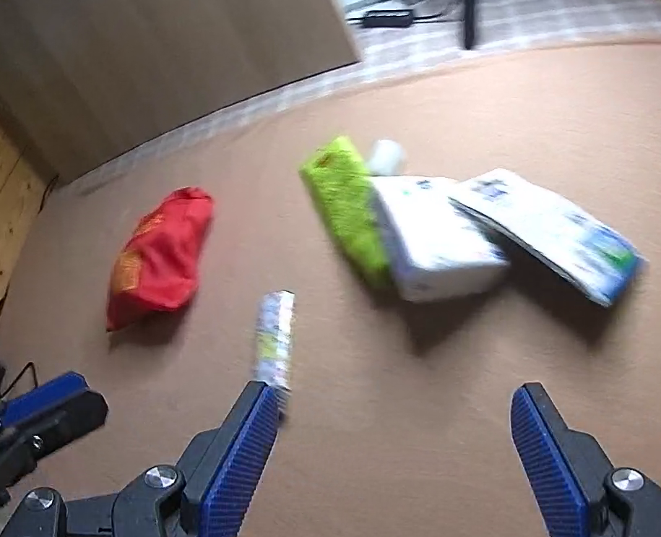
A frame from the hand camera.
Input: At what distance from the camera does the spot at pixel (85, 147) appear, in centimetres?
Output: About 59.4 cm
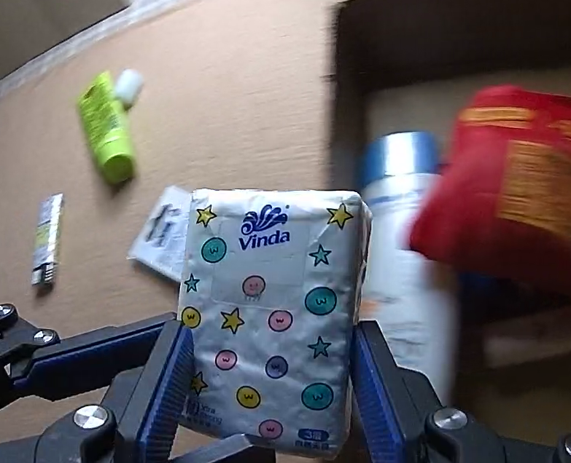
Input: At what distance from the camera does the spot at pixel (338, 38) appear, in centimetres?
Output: About 23.4 cm
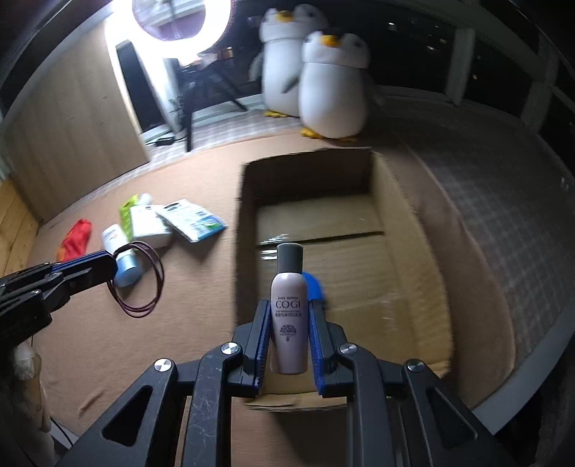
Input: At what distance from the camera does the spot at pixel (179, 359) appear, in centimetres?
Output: About 20.4 cm
